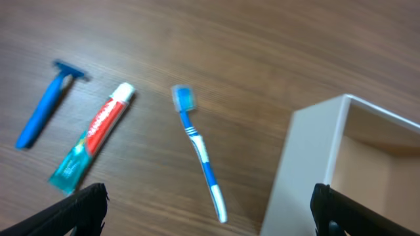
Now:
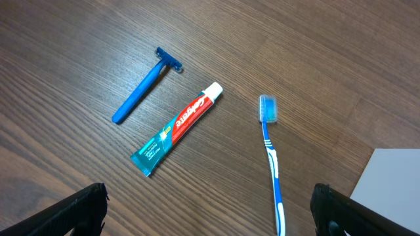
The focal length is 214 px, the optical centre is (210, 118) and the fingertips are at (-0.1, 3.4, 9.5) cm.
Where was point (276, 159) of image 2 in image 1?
[202, 144]
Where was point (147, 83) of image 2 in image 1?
[49, 100]
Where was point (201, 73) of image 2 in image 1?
[110, 77]
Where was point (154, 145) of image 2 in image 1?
[69, 162]
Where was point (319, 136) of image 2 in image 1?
[242, 113]
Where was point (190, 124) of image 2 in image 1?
[105, 131]
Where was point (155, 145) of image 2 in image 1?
[71, 161]
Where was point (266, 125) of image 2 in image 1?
[186, 114]
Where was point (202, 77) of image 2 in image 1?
[112, 80]
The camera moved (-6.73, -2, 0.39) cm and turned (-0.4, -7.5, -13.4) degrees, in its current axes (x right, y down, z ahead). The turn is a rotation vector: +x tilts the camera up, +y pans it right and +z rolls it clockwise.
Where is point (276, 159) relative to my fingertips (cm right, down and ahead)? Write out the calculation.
In image 1: (202, 144)
Lens distortion: small
Corrected for the turn = (202, 144) rotated by (0.4, 7.5, 13.4) degrees = (224, 143)
Parallax in x = 224 - 276 = -52 px
Pixels from centre = 224 - 210 = 14 px
Depth = (focal length · move right - pixels from centre · move ahead) / parallax = (214 · (-6.73) - 14 · 0.39) / (-52) = (-1440.22 - 5.46) / (-52) = -1445.68 / (-52) = 27.8 cm
Right of the camera = (x - centre x) · depth / focal length = (276 - 210) · 27.8 / 214 = 8.6 cm
Down from the camera = (y - centre y) · depth / focal length = (159 - 118) · 27.8 / 214 = 5.3 cm
Offset = (right, down, depth) - fingertips = (8.6, 5.3, 27.8) - (-0.1, 3.4, 9.5) = (8.7, 1.9, 18.3) cm
Is that point where the fingertips would close? no
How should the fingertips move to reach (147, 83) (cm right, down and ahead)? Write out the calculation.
In image 1: (49, 100)
Lens distortion: small
Corrected for the turn = (49, 100) rotated by (0.4, 7.5, 13.4) degrees = (97, 69)
Parallax in x = 97 - 147 = -50 px
Pixels from centre = 97 - 210 = -113 px
Depth = (focal length · move right - pixels from centre · move ahead) / parallax = (214 · (-6.73) - (-113) · 0.39) / (-50) = (-1440.22 - (-44.07)) / (-50) = -1396.15 / (-50) = 27.9 cm
Right of the camera = (x - centre x) · depth / focal length = (147 - 210) · 27.9 / 214 = -8.2 cm
Down from the camera = (y - centre y) · depth / focal length = (83 - 118) · 27.9 / 214 = -4.6 cm
Offset = (right, down, depth) - fingertips = (-8.2, -4.6, 27.9) - (-0.1, 3.4, 9.5) = (-8.1, -8.0, 18.4) cm
Is that point where the fingertips would close? no
